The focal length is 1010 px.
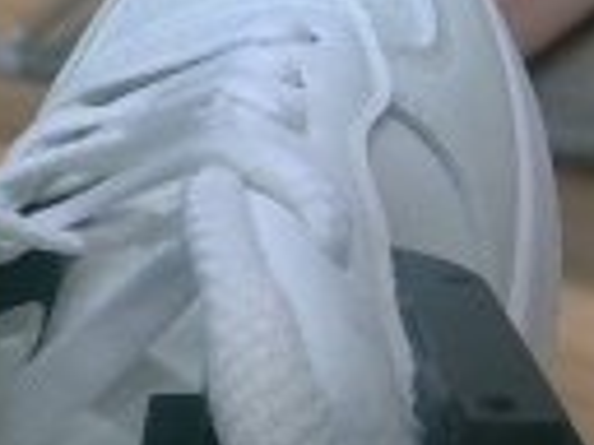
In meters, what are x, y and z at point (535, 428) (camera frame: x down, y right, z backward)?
(0.016, 0.018, -0.078)

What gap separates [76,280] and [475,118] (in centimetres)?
6.7

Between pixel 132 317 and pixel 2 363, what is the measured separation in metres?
0.02

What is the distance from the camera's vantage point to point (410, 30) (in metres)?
0.16

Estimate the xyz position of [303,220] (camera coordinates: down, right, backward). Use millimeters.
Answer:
(0, 1, -99)

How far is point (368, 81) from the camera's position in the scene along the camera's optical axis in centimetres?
14.6

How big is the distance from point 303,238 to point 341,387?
0.72 inches

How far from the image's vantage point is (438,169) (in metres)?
0.14

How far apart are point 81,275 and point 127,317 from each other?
14 mm

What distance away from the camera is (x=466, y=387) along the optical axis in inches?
3.23

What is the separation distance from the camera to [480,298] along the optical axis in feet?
0.33

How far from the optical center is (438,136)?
146 millimetres

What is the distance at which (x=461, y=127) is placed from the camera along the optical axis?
15.3cm

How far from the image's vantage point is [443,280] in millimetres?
106

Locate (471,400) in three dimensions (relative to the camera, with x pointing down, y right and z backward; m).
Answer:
(0.014, 0.014, -0.080)

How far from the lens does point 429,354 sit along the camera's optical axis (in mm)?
88
